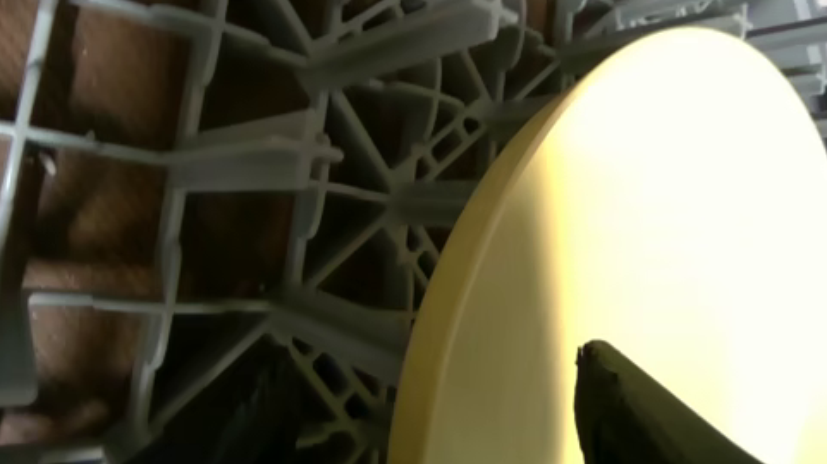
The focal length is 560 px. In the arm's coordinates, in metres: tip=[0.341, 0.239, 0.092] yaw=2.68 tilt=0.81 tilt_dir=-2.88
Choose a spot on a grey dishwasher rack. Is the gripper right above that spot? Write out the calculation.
Grey dishwasher rack: at (217, 158)
Spot straight below the gripper: (244, 301)
Offset right in the picture ~ -0.022 m
Offset up in the picture ~ 0.038 m
Picture right, in the arm's axes = (cos(yaw), sin(yaw)) = (cos(2.68), sin(2.68)) = (-0.895, 0.445)
Picture up, in the arm's axes = (-sin(yaw), cos(yaw)) = (-0.445, -0.895)
Move = offset right * picture right + offset up * picture up = -0.022 * (-0.895, 0.445) + 0.038 * (-0.445, -0.895) = (0.003, -0.044) m
Target = tip + move = (0.341, 0.239) + (0.003, -0.044) = (0.344, 0.195) m
Length of the move = sqrt(0.003**2 + (-0.044)**2) = 0.044 m
Lined up (within 0.02 m)? 0.044 >= 0.02, so no
